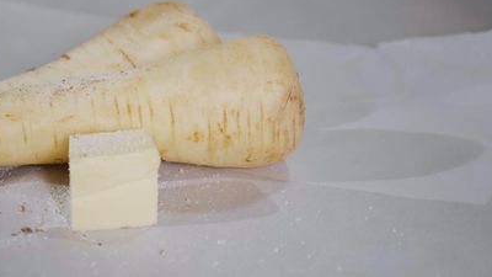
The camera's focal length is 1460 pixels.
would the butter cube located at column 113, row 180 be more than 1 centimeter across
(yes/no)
yes
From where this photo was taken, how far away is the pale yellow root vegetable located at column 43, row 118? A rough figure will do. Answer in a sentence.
By my estimate, the pale yellow root vegetable located at column 43, row 118 is 58 centimeters from the camera.
